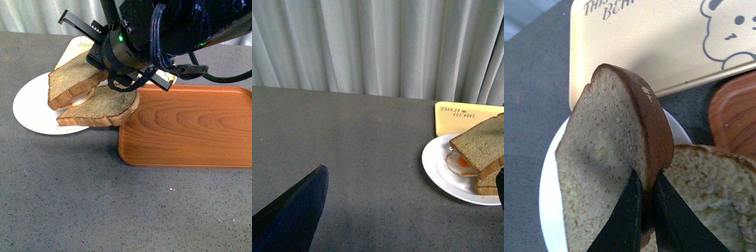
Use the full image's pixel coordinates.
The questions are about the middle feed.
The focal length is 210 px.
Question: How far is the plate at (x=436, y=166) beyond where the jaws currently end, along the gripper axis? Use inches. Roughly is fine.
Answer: 10

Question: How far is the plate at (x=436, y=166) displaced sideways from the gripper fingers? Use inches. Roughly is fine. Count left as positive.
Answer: -3

